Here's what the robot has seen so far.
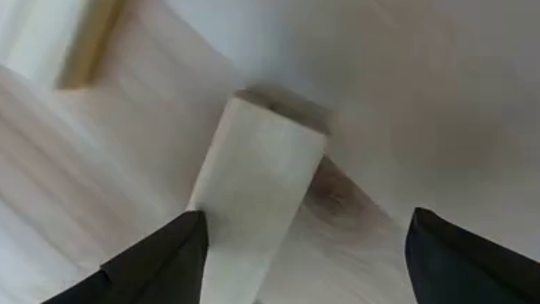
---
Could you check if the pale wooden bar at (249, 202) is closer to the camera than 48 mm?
no

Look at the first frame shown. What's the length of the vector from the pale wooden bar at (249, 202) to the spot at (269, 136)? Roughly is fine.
17 mm

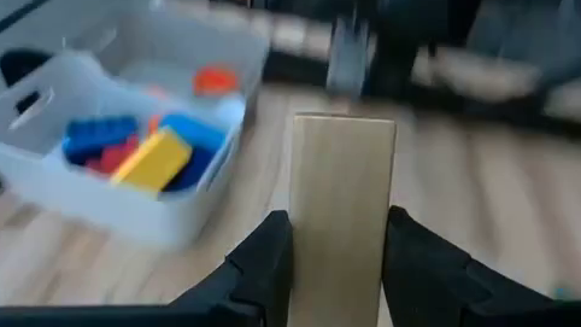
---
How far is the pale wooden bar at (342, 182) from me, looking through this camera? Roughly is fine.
97 mm

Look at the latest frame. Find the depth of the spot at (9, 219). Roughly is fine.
341 mm

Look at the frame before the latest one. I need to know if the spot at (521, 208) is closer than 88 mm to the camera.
no

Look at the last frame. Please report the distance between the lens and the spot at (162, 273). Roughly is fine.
326 mm

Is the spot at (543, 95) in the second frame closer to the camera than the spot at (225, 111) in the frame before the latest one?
no

